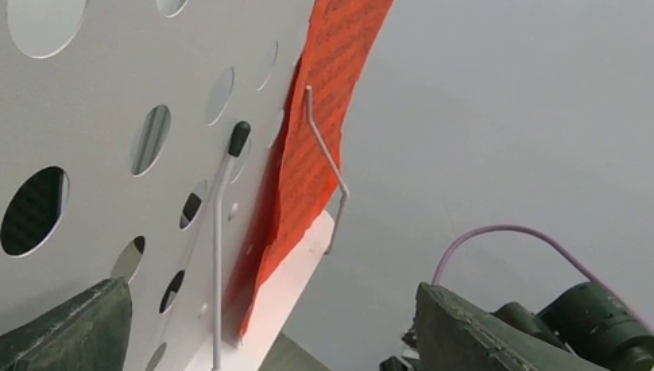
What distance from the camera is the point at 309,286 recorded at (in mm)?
1029

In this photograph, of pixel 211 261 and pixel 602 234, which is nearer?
pixel 211 261

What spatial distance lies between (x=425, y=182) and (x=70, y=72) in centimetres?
82.8

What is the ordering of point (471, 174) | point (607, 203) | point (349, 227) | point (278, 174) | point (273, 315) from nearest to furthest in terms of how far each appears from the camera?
point (278, 174), point (273, 315), point (607, 203), point (471, 174), point (349, 227)

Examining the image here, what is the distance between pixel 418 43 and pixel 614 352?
1.751 ft

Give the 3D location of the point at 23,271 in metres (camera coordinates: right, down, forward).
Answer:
(-0.062, 0.017, 0.113)

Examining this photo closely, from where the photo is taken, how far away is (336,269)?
1.003 metres

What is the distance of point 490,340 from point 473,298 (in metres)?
0.848

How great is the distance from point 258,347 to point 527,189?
0.598m

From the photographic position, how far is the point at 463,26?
847 millimetres

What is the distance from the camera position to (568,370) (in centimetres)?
8.6

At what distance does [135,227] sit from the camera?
0.528 ft

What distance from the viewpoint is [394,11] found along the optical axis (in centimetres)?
88.0

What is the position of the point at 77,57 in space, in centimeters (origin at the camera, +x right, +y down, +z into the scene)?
(-4.6, -2.4, 10.5)

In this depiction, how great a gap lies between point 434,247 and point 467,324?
831mm

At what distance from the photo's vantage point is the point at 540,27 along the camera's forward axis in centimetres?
80.7

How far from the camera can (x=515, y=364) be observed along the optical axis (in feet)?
0.290

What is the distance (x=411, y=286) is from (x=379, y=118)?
27.6 centimetres

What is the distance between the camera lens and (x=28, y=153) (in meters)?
0.102

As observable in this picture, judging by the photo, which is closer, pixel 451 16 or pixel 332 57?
pixel 332 57

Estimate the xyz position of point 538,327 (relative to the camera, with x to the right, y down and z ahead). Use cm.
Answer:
(17.4, 11.7, 48.9)

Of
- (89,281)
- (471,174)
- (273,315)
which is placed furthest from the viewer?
(471,174)

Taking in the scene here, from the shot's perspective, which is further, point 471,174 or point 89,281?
point 471,174
